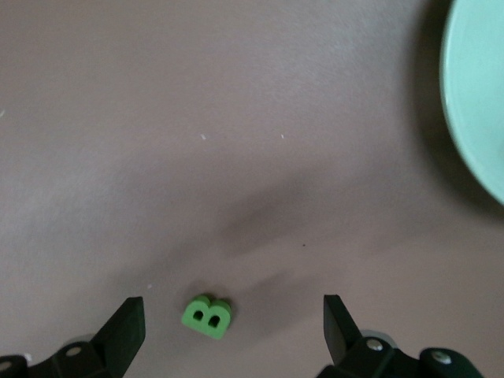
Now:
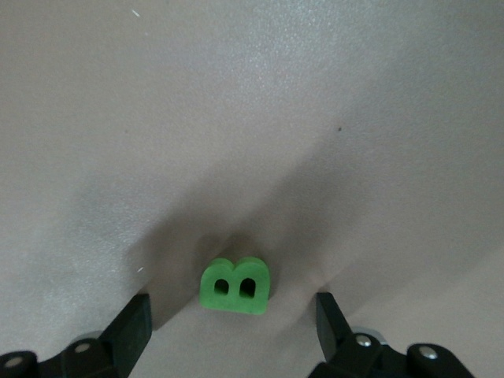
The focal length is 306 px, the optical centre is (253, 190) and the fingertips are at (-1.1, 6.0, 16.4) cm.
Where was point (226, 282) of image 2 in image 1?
[202, 313]
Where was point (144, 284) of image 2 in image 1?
[142, 292]
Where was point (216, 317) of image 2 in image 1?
[187, 331]
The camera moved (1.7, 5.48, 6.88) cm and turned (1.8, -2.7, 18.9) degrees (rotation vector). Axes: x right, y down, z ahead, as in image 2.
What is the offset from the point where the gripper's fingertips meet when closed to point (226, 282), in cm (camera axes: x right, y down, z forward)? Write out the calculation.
Match in image 1: (202, 313)
Lens distortion: small
With the camera's turn undone = (202, 313) rotated by (-1.8, 2.7, -18.9) degrees = (260, 331)
Shift in y = 331 - 282 = 49 px
Pixels from centre = 331 - 190 = 141 px
Depth = (focal length * move down - pixels from centre * move ahead) / shift = (306 * 5.48 - 141 * 6.88) / 49 = (1676.88 - 970.08) / 49 = 706.8 / 49 = 14.4 cm
Right of the camera = (x - centre x) * depth / focal length = (226 - 253) * 14.4 / 306 = -1.3 cm
Down from the camera = (y - centre y) * depth / focal length = (282 - 190) * 14.4 / 306 = 4.3 cm
Offset = (right, down, depth) - fingertips = (-1.3, 4.3, 14.4) - (-1.1, 6.0, 16.4) = (-0.2, -1.7, -2.0) cm
Between the fingers? maybe
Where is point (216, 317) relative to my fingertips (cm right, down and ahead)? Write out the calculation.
Match in image 1: (187, 331)
Lens distortion: small
With the camera's turn undone = (187, 331) rotated by (-1.8, 2.7, -18.9) degrees = (252, 354)
Shift in y = 354 - 317 = 37 px
Pixels from centre = 354 - 190 = 164 px
Depth = (focal length * move down - pixels from centre * move ahead) / shift = (306 * 5.48 - 164 * 6.88) / 37 = (1676.88 - 1128.32) / 37 = 548.56 / 37 = 14.8 cm
Right of the camera = (x - centre x) * depth / focal length = (216 - 253) * 14.8 / 306 = -1.8 cm
Down from the camera = (y - centre y) * depth / focal length = (317 - 190) * 14.8 / 306 = 6.1 cm
Offset = (right, down, depth) - fingertips = (-1.8, 6.1, 14.8) - (-1.1, 6.0, 16.4) = (-0.7, 0.1, -1.6) cm
Between the fingers? yes
